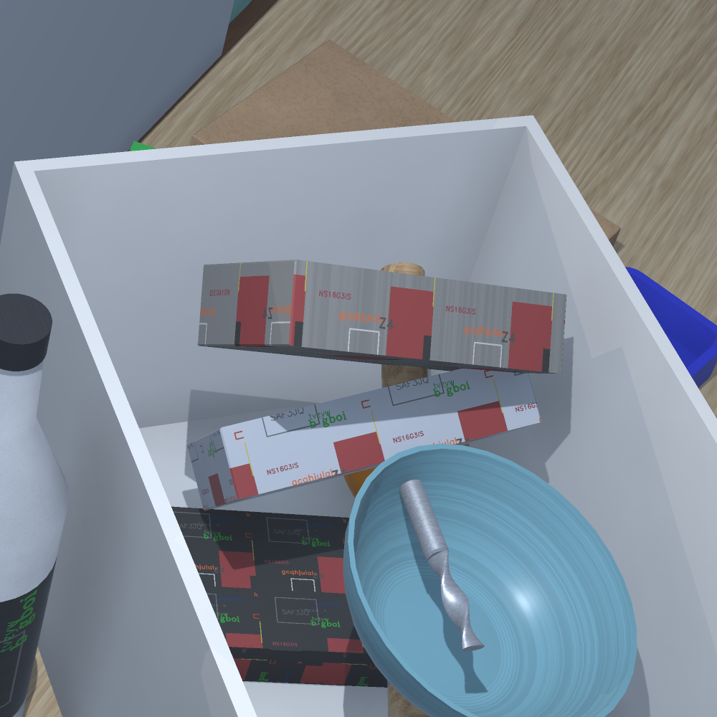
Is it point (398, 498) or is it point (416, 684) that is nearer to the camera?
point (416, 684)

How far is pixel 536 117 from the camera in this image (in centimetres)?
166.8

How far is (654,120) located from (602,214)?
4.82 inches

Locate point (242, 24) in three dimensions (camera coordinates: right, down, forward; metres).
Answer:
(-0.137, -0.396, 2.790)

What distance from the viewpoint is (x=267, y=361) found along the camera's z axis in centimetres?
137.5

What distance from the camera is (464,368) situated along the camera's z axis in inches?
48.88

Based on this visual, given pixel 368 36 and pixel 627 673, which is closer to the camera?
pixel 627 673

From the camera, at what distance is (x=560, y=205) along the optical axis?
1.279 meters

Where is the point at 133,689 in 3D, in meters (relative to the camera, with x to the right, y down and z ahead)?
(-0.107, 0.157, 1.114)

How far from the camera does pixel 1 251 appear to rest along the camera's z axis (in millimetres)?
1231

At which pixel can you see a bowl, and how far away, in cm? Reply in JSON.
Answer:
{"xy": [510, 583], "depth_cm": 122.6}

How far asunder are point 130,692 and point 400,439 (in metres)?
0.207

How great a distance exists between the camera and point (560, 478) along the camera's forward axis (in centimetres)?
131.7

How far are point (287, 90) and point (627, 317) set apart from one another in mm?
419

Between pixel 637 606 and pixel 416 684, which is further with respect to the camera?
pixel 637 606

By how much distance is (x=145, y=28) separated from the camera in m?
2.442

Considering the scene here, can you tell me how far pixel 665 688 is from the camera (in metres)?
1.240

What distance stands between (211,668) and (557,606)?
0.266m
